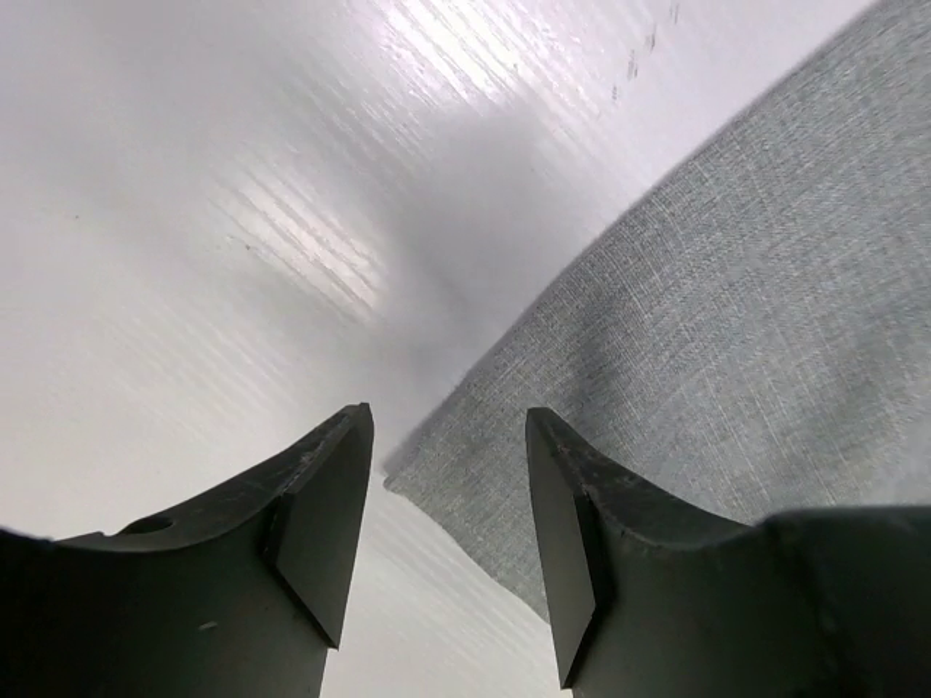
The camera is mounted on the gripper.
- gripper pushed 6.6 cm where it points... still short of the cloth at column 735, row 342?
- no
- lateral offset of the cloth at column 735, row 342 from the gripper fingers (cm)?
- right by 8.6 cm
